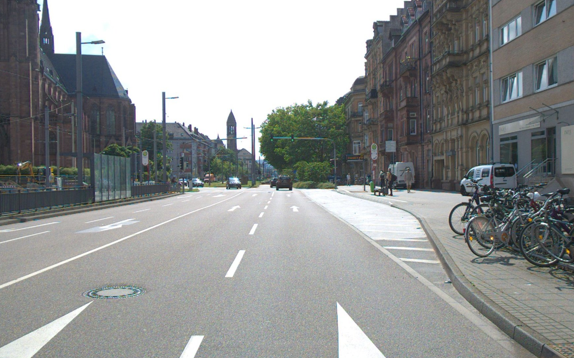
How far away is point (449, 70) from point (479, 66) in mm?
2999

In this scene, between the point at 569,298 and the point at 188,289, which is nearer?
the point at 569,298

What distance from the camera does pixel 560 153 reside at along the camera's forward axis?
86.0ft

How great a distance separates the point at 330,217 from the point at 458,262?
11.0 metres

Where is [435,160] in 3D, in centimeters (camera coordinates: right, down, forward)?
(1344, -163, 4788)

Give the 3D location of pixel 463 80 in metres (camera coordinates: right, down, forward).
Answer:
(13.22, -7.02, 39.35)

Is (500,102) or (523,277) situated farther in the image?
(500,102)

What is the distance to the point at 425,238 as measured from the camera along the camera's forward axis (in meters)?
12.5

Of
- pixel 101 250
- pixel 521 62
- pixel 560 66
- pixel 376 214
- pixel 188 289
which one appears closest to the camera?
pixel 188 289

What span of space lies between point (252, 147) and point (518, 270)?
7304 cm

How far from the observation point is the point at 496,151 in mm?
34171

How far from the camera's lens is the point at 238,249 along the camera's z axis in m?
11.2

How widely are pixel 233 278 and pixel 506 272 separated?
401 centimetres

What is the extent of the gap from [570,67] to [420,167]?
87.4 ft

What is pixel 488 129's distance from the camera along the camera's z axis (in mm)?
35431

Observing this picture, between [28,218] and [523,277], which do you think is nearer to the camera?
[523,277]

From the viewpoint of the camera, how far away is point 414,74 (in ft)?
172

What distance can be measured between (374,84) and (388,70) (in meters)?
10.0

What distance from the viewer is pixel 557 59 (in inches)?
1030

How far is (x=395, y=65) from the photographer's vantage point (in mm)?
62312

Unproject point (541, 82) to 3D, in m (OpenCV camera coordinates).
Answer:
(14.28, -5.17, 29.44)

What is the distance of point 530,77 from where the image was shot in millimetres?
29297

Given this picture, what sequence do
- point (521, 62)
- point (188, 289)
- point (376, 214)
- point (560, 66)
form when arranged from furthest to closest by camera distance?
point (521, 62) > point (560, 66) > point (376, 214) > point (188, 289)
